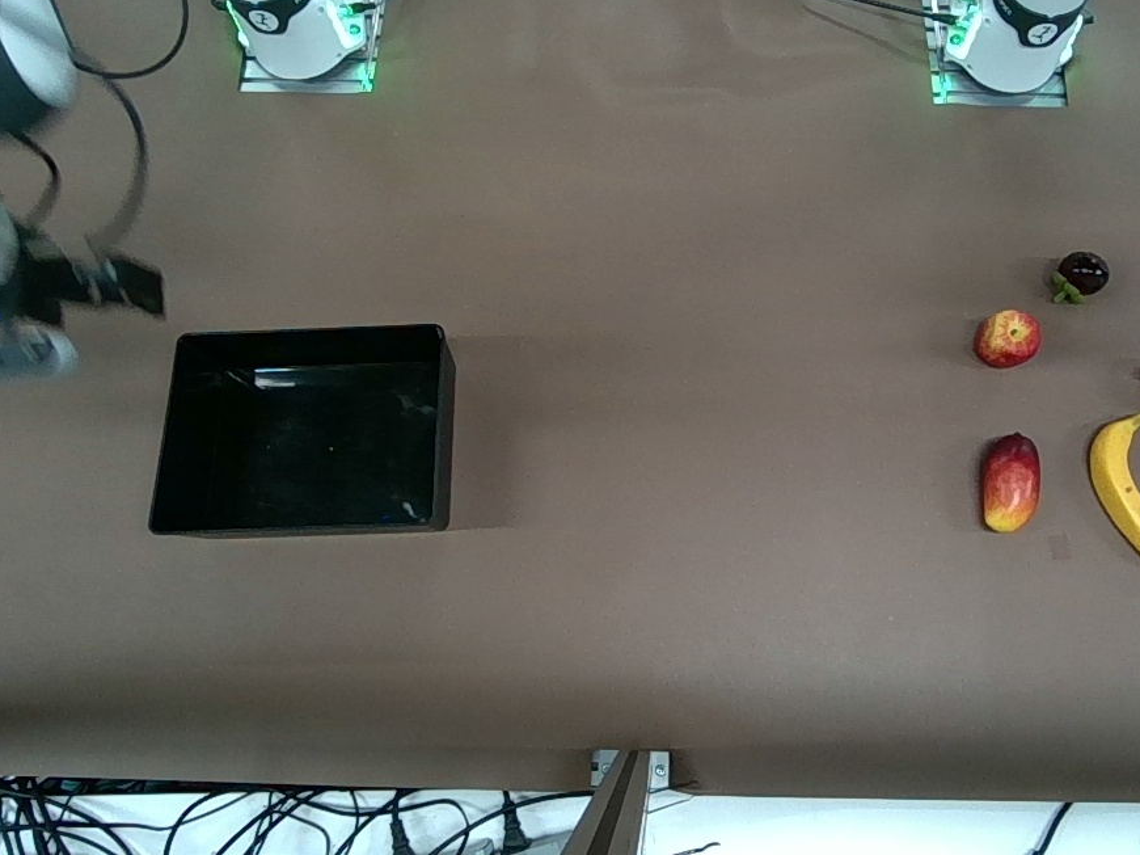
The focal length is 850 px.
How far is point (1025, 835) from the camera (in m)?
0.949
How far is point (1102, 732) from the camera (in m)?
0.979
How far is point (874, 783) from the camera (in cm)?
96.2
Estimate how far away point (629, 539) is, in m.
1.047
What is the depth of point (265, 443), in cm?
108.0
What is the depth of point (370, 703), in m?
0.985
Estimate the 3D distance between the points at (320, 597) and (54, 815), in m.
0.358
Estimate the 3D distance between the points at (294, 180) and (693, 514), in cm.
73.2
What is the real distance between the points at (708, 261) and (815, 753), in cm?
62.8
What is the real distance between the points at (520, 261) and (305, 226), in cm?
30.6
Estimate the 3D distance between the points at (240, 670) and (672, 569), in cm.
51.9
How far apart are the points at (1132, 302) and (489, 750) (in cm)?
100.0
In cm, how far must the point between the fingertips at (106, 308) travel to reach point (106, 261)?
11.8
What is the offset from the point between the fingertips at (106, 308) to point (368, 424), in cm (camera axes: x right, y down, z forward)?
13.7, 12.0, 31.1
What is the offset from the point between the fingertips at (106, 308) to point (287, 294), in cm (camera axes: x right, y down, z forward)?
0.7, -5.2, 37.5
